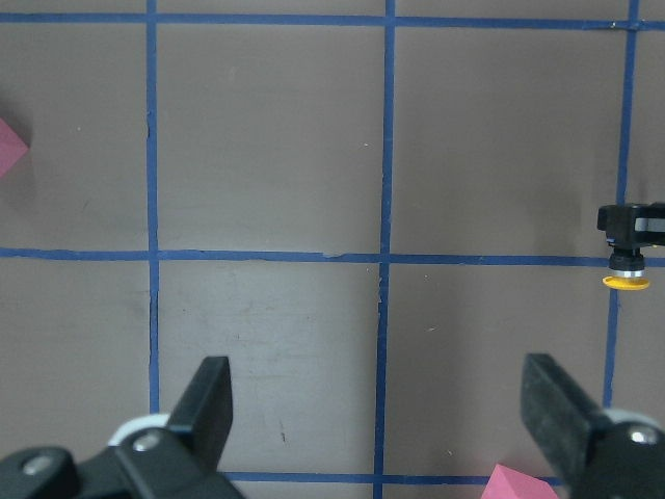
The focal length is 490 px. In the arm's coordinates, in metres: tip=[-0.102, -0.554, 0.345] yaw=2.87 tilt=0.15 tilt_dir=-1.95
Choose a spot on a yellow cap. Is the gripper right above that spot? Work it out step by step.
Yellow cap: at (627, 283)
Spot straight below the gripper: (354, 267)
Error right in the picture ≈ 0.255 m
Error up in the picture ≈ -0.014 m
Picture right, in the arm's axes = (cos(yaw), sin(yaw)) = (cos(2.87), sin(2.87)) = (-0.963, 0.268)
Picture up, in the arm's axes = (-sin(yaw), cos(yaw)) = (-0.268, -0.963)
Move = error right × picture right + error up × picture up = 0.255 × (-0.963, 0.268) + (-0.014) × (-0.268, -0.963) = (-0.242, 0.082) m
Target = tip + move = (-0.102, -0.554) + (-0.242, 0.082) = (-0.344, -0.472) m
Distance to move = √((-0.242)² + 0.082²) = 0.256 m
Lined up (within 0.02 m)? 0.256 ≥ 0.02, so no
